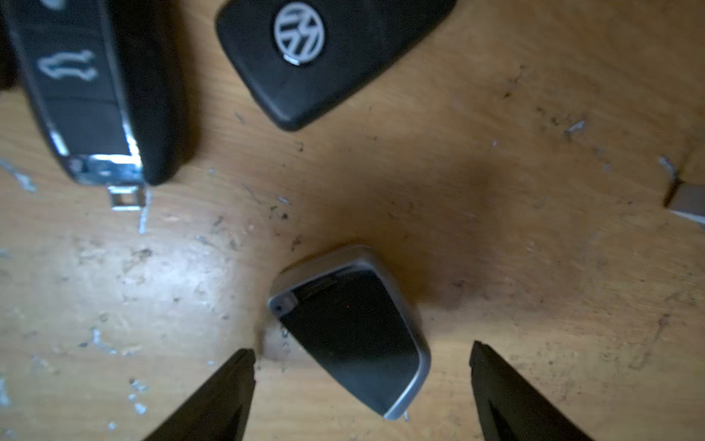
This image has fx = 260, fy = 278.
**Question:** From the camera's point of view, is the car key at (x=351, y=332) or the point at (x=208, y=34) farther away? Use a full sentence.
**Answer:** When the point at (x=208, y=34) and the car key at (x=351, y=332) are compared by camera distance, the farther is the car key at (x=351, y=332).

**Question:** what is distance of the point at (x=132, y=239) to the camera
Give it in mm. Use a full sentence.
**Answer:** The distance between the lens and the point at (x=132, y=239) is 85 mm.

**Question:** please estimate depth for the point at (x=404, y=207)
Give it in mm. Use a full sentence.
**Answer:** The point at (x=404, y=207) appears at a camera distance of 96 mm.

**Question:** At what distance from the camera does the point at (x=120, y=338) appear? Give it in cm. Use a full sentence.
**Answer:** Along the camera's viewing axis, the point at (x=120, y=338) is 9.4 cm out.

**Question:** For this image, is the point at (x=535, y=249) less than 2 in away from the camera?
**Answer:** no

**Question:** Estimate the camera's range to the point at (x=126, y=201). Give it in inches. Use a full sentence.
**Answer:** From the lens, the point at (x=126, y=201) is about 2.9 in away.

